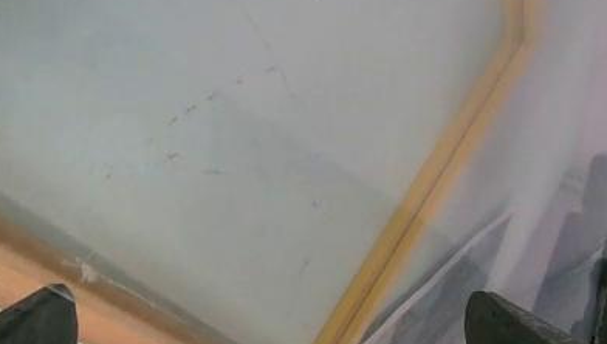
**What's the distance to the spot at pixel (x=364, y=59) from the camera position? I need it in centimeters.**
33.8 cm

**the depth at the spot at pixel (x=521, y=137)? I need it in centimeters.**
65.7 cm

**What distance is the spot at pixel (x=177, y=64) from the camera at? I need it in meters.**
0.229 m

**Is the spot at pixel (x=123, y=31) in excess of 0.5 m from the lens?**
nope

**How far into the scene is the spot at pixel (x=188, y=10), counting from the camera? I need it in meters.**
0.224 m

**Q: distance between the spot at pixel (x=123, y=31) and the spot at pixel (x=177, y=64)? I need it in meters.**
0.028 m

